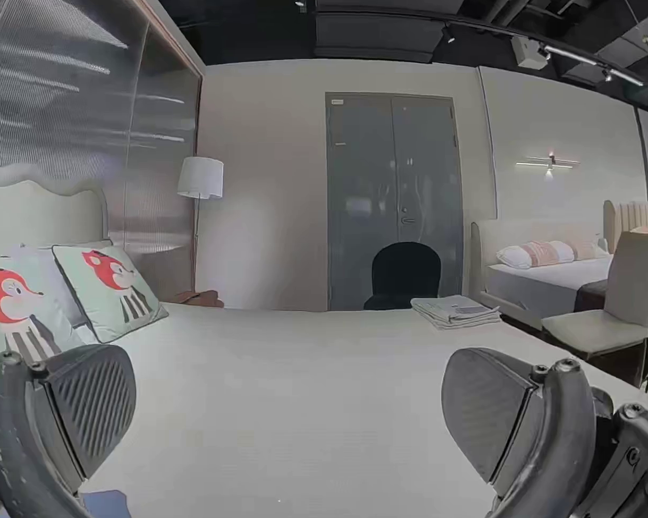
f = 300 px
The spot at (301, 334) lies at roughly 1.12 m from the camera.
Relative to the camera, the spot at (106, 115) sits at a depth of 1.37 m.
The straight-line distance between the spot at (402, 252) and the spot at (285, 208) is 1.32 m.
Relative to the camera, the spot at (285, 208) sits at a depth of 2.96 m.
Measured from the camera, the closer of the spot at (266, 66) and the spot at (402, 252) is the spot at (402, 252).
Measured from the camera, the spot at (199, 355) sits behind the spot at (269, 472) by 0.44 m.
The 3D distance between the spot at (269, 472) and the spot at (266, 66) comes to 3.49 m.
